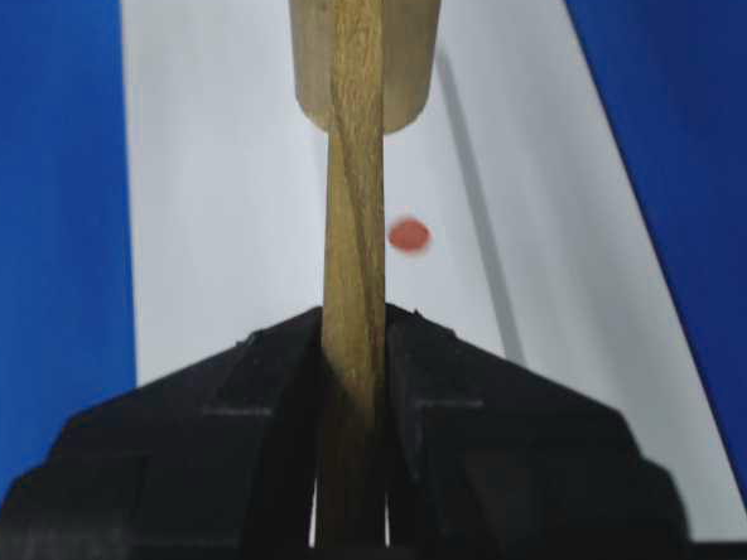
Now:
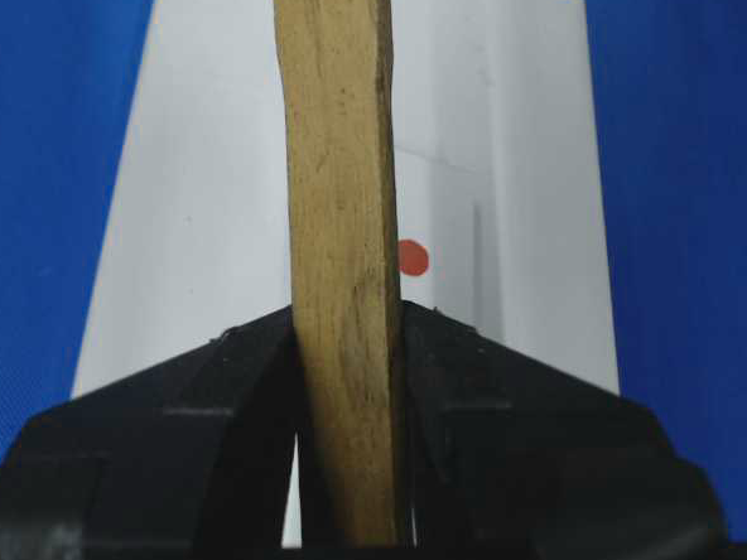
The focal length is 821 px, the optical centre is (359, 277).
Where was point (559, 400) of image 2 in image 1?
on the gripper
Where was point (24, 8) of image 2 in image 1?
[43, 32]
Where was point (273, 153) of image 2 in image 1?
[265, 79]
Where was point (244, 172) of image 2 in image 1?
[245, 101]
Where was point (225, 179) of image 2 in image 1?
[230, 111]
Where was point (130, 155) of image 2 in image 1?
[149, 115]
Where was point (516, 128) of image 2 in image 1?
out of view
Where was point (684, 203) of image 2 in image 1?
[671, 10]
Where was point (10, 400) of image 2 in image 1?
[100, 315]
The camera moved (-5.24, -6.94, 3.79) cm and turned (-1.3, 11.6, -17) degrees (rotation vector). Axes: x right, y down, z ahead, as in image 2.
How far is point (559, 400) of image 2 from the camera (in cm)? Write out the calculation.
Match in image 1: it moves with the camera, so can't triangulate
Depth by eye ≈ 8.8 cm
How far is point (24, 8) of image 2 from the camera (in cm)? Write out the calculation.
Match in image 1: (43, 32)
Lens distortion: small
With the camera's turn undone = (43, 32) rotated by (1.3, -11.6, 17) degrees = (-66, -130)
Disparity in y = -130 - 8 = -138 px
Pixels from centre = -130 - 277 = -407 px
Depth = (focal length · move down - pixels from centre · move ahead) / disparity = (821 · (-6.94) - (-407) · 3.79) / (-138) = (-5697.74 - (-1542.53)) / (-138) = -4155.21 / (-138) = 30.1 cm
